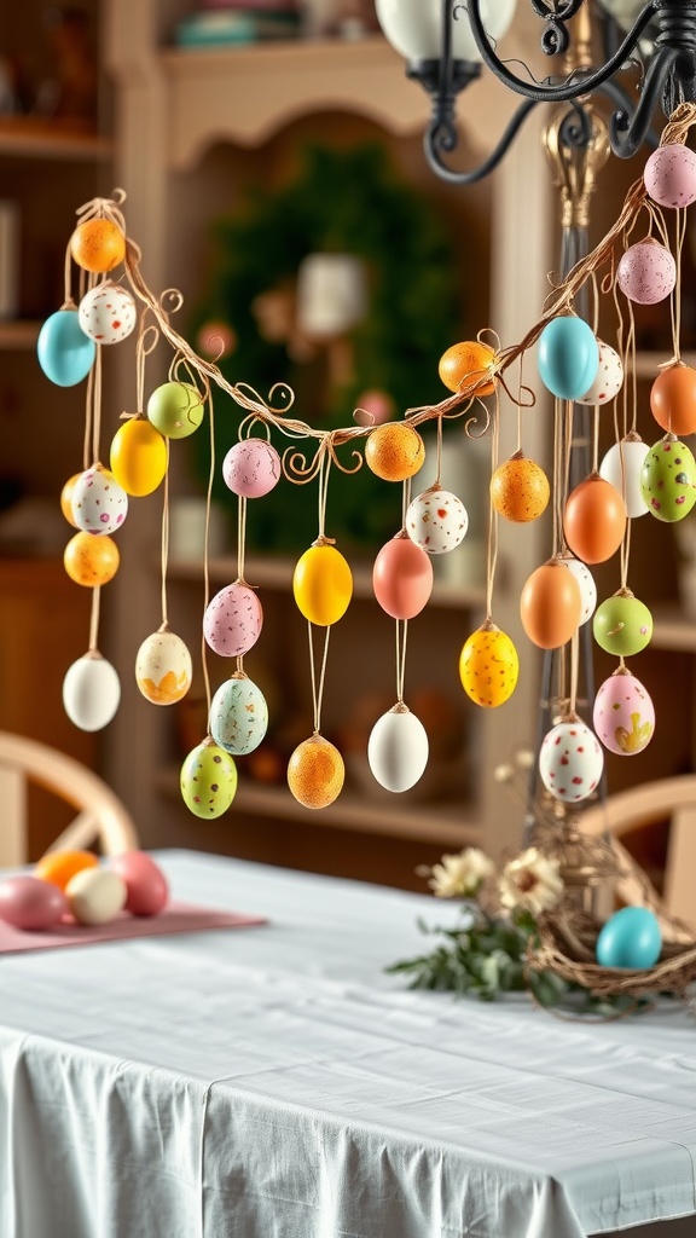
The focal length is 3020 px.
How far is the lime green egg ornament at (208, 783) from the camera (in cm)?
226.9
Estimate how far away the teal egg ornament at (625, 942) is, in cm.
249.2
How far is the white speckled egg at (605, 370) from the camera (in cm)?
219.5
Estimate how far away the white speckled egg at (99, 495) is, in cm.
233.1
